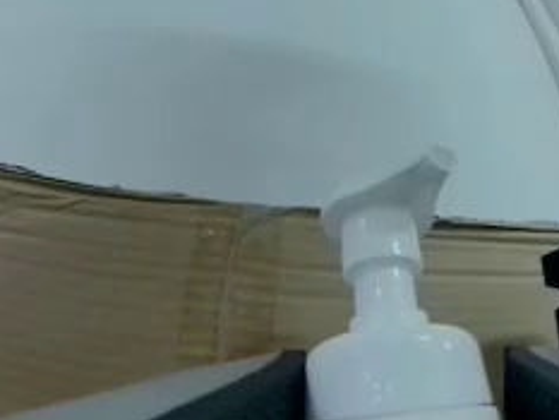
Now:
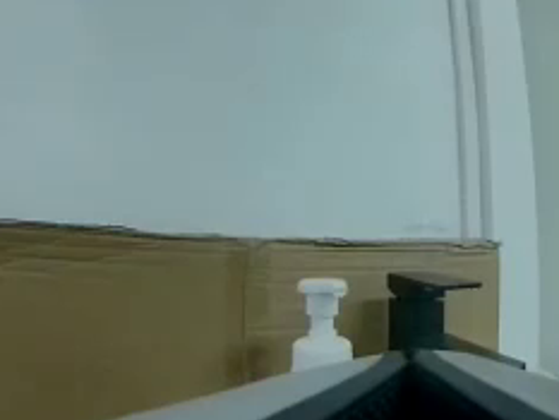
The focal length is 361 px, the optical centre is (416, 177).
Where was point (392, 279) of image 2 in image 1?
[551, 262]
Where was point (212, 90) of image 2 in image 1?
[222, 25]
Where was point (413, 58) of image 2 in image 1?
[488, 22]
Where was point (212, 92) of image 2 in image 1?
[221, 27]
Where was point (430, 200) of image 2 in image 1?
[553, 184]
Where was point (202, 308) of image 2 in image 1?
[126, 333]
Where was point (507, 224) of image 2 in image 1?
out of view
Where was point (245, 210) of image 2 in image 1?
[251, 175]
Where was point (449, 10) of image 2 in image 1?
out of view
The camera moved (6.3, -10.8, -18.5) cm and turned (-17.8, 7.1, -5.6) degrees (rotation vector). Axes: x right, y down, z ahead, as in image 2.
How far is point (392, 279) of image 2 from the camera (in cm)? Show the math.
Match in image 1: (551, 262)
Lens distortion: too large to triangulate
Depth by eye ≈ 34.0 cm
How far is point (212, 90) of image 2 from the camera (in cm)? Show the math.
Match in image 1: (222, 25)
Lens distortion: too large to triangulate
Depth by eye ≈ 36.9 cm
